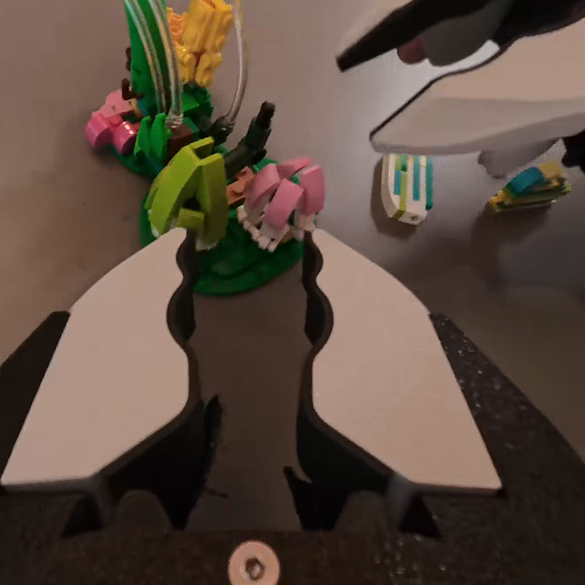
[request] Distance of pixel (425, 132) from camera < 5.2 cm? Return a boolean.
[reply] False
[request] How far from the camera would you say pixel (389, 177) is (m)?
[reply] 0.214 m
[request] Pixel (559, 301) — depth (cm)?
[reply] 22.4 cm
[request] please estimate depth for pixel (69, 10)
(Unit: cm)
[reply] 20.8 cm
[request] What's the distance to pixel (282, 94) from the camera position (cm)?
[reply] 22.8 cm
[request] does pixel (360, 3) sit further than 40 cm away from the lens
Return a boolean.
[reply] False
